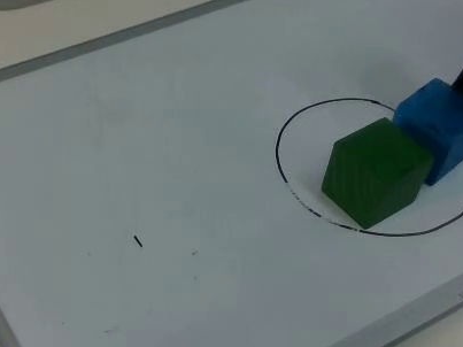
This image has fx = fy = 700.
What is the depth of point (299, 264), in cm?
49.0
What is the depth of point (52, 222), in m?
0.515
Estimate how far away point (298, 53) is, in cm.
65.3
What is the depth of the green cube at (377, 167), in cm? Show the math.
Physical size ~ 6.8 cm
Opposite edges: (341, 208), (407, 135)
Size in the image = sqrt((407 - 341)**2 + (208 - 135)**2) = 98 px
Depth = focal length * physical size / size in the image = 700 * 6.8 / 98 = 48.6 cm
